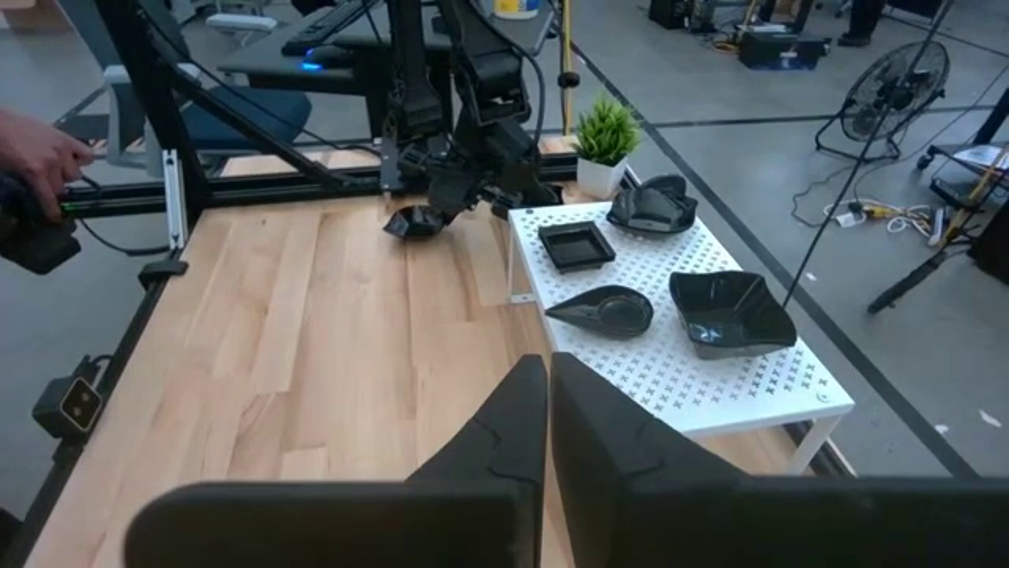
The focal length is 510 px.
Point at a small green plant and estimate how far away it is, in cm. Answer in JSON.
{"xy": [607, 127], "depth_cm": 81.1}
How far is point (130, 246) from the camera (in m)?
0.79
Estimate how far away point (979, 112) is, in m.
3.26
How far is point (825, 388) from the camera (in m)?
0.41
